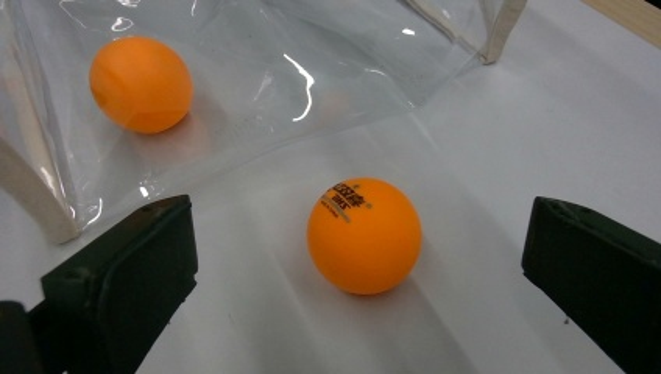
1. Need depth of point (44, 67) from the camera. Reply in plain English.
From the lens, point (44, 67) is about 177 millimeters away.
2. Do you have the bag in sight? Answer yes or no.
yes
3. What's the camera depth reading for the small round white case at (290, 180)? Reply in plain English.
I'd need a view that shows the small round white case, and this one doesn't.
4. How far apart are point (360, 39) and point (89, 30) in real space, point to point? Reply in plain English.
The Euclidean distance from point (360, 39) to point (89, 30) measures 159 millimeters.
